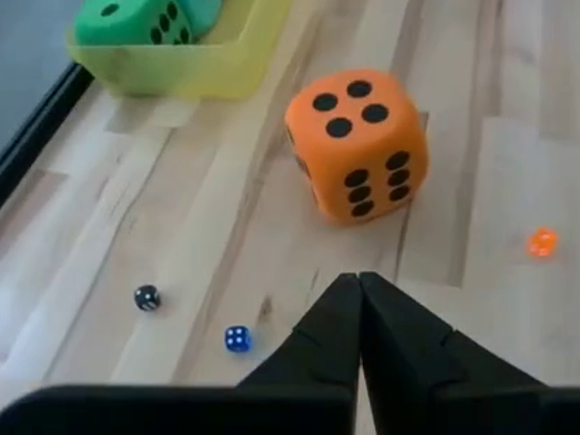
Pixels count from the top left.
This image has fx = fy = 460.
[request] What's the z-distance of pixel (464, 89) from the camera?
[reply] 38.8 cm
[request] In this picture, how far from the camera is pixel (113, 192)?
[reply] 40.9 cm
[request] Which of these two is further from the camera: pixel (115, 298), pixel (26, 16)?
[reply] pixel (26, 16)
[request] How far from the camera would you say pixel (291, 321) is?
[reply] 31.2 cm
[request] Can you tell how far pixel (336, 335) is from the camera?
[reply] 7.2 cm
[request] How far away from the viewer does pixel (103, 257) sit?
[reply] 37.4 cm
